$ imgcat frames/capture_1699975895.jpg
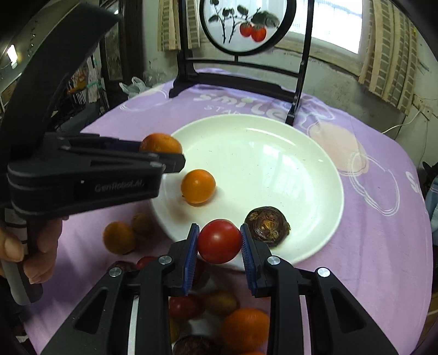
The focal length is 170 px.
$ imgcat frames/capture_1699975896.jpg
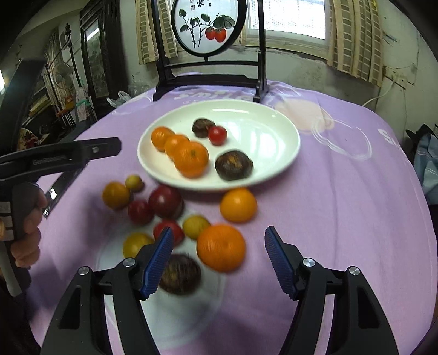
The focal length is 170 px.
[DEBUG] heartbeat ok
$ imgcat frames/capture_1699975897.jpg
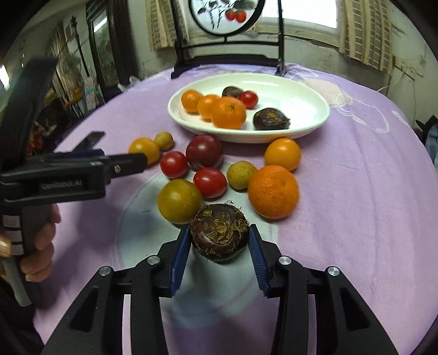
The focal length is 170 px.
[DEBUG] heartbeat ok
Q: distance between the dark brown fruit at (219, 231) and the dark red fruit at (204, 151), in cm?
roughly 8.5 cm
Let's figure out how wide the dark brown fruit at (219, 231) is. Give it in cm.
roughly 4.0 cm
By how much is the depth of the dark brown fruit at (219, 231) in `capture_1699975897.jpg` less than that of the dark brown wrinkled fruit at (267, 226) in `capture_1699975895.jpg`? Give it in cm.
4.6 cm
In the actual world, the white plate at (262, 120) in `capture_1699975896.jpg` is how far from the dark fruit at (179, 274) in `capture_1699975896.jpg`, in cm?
roughly 29.3 cm
